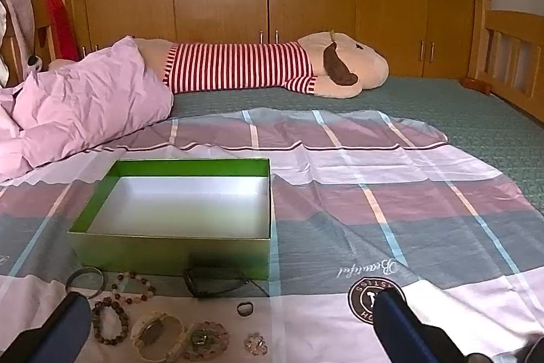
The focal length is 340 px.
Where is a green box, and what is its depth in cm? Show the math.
Location: (154, 216)
Opposite edges: (82, 211), (270, 219)
Size in the image = sqrt((270 - 82)^2 + (219 - 211)^2) = 188 px
Real size: about 30.0 cm
Depth = focal length * real size / size in the image = 340 * 30.0 / 188 = 54.3 cm
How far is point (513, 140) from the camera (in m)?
0.81
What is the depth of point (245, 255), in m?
0.42
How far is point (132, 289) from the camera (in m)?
0.44
